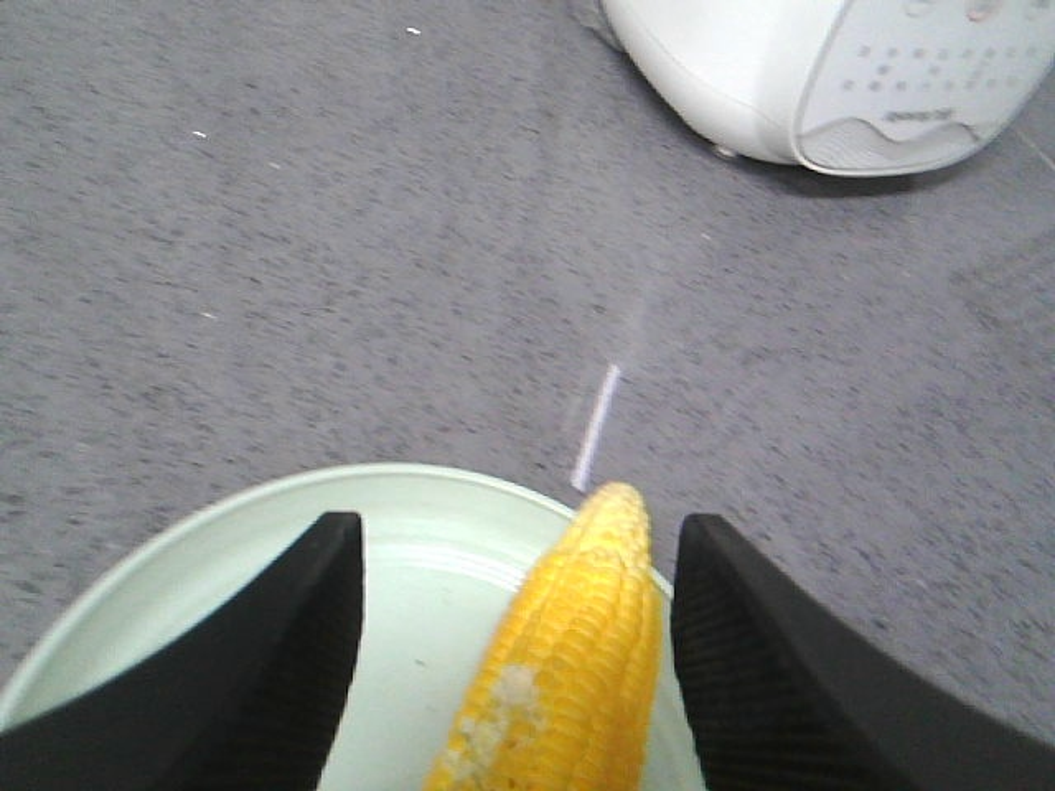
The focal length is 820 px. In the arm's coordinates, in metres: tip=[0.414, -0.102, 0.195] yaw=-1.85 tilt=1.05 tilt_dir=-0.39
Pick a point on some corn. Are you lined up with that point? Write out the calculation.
Corn: at (554, 712)
Going straight down, the gripper lands at: (460, 711)
Gap right in the image ≈ 0.020 m
Gap up in the image ≈ -0.001 m
Image right, in the arm's axes = (cos(yaw), sin(yaw)) = (cos(-1.85), sin(-1.85)) = (-0.276, -0.961)
Image up, in the arm's axes = (-sin(yaw), cos(yaw)) = (0.961, -0.276)
Move = gap right × image right + gap up × image up = 0.020 × (-0.276, -0.961) + (-0.001) × (0.961, -0.276) = (-0.006, -0.019) m
New position = tip + move = (0.414, -0.102) + (-0.006, -0.019) = (0.408, -0.121) m
Length of the move = √((-0.006)² + (-0.019)²) = 0.01992 m
Lined up (within 0.02 m)? 0.01992 < 0.02, so yes
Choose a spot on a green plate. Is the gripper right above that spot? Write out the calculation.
Green plate: at (455, 536)
Going straight down, the gripper lands at: (460, 711)
Gap right in the image ≈ 0.003 m
Gap up in the image ≈ 0.063 m
Image right, in the arm's axes = (cos(yaw), sin(yaw)) = (cos(-1.85), sin(-1.85)) = (-0.276, -0.961)
Image up, in the arm's axes = (-sin(yaw), cos(yaw)) = (0.961, -0.276)
Move = gap right × image right + gap up × image up = 0.003 × (-0.276, -0.961) + 0.063 × (0.961, -0.276) = (0.060, -0.020) m
New position = tip + move = (0.414, -0.102) + (0.060, -0.020) = (0.474, -0.122) m
Length of the move = √(0.060² + (-0.020)²) = 0.063 m
Lined up (within 0.02 m)? 0.063 ≥ 0.02, so no
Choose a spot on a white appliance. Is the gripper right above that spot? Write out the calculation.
White appliance: at (833, 86)
Going straight down, the gripper lands at: (460, 711)
Gap right in the image ≈ 0.158 m
Gap up in the image ≈ 0.284 m
Image right, in the arm's axes = (cos(yaw), sin(yaw)) = (cos(-1.85), sin(-1.85)) = (-0.276, -0.961)
Image up, in the arm's axes = (-sin(yaw), cos(yaw)) = (0.961, -0.276)
Move = gap right × image right + gap up × image up = 0.158 × (-0.276, -0.961) + 0.284 × (0.961, -0.276) = (0.229, -0.230) m
New position = tip + move = (0.414, -0.102) + (0.229, -0.230) = (0.643, -0.332) m
Length of the move = √(0.229² + (-0.230)²) = 0.325 m
Lined up (within 0.02 m)? 0.325 ≥ 0.02, so no
